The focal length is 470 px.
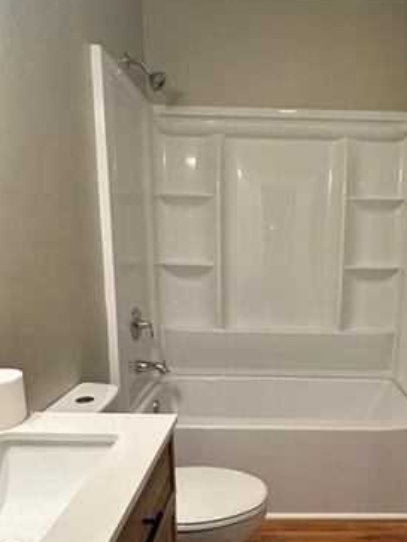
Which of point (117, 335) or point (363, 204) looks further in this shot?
point (363, 204)

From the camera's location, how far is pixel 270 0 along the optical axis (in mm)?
2715

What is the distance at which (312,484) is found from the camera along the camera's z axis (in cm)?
204

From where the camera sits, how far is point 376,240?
9.30 feet

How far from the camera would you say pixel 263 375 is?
2.91 m

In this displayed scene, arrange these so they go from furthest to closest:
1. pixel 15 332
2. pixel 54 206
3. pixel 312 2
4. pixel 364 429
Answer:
pixel 312 2 > pixel 364 429 > pixel 54 206 > pixel 15 332

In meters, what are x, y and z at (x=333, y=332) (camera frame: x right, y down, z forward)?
(0.82, 0.40, 2.86)

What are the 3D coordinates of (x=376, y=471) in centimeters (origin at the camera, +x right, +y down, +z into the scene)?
(80, 94, 199)

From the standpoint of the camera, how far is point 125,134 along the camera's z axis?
8.05ft

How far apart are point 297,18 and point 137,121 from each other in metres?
1.01

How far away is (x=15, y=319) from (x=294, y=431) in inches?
49.2

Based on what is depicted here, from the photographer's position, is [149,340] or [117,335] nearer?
[117,335]

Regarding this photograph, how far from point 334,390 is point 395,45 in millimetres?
1978

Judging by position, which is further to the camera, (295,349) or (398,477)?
(295,349)

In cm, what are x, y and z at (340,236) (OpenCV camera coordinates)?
(84, -20, 282)

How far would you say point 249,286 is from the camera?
296 centimetres

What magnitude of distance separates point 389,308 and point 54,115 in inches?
82.2

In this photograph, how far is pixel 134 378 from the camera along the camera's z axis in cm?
239

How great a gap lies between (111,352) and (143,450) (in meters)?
1.20

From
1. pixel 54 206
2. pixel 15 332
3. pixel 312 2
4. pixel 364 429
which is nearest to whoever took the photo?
pixel 15 332

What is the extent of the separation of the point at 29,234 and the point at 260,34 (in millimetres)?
1859

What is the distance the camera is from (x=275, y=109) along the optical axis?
2.79 m

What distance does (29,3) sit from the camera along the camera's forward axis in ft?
5.31
